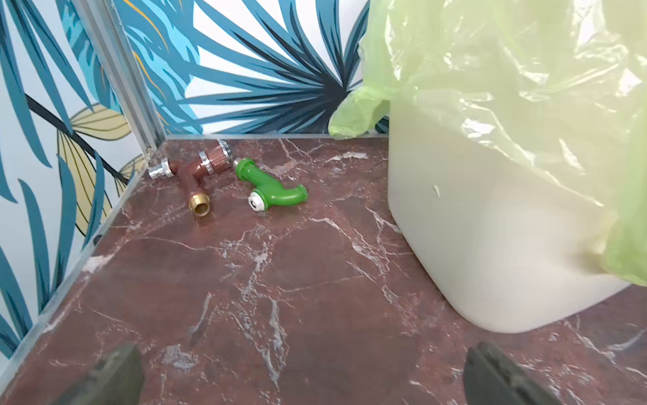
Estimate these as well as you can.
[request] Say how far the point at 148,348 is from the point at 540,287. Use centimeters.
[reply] 31.0 cm
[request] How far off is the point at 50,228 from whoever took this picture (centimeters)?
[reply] 38.1 cm
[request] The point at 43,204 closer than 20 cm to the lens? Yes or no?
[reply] No
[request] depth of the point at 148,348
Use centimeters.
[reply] 30.3 cm
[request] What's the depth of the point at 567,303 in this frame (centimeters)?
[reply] 26.4 cm
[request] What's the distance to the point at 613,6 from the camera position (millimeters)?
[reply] 110 mm
